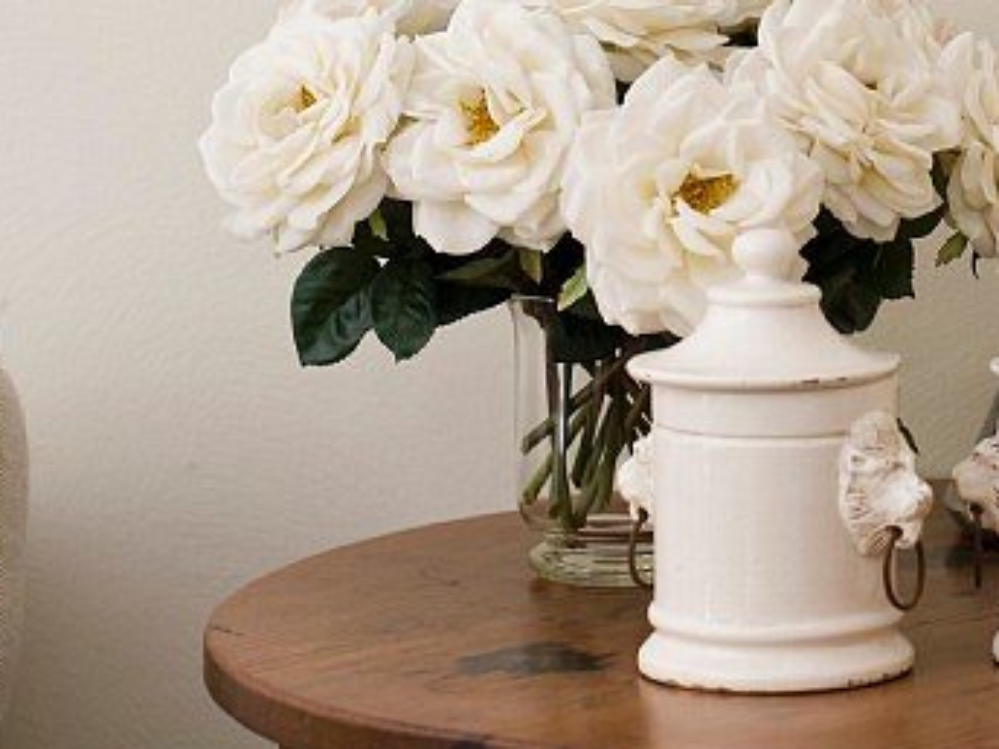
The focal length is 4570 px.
With the gripper opened to 0.24 meters, will the lidded ceramic jar seen at x=776, y=494 fit between the fingers? (Y/N)

Y

Looking at this picture, how long is the lidded ceramic jar seen at x=776, y=494 in m? Reply in plain English.

Probably 0.16 meters.

How far does the jar lid seen at x=765, y=332 lie from the point of view of this shot in m? Reply in plain English.

Somewhere near 1.62 meters.

How big is the jar lid seen at x=765, y=332 along its longest side in m? Reply in plain English.

I make the jar lid seen at x=765, y=332 about 0.09 meters.

Say the depth of the lidded ceramic jar seen at x=776, y=494. I need it in m. Reply in plain English.

Looks like 1.61 meters.

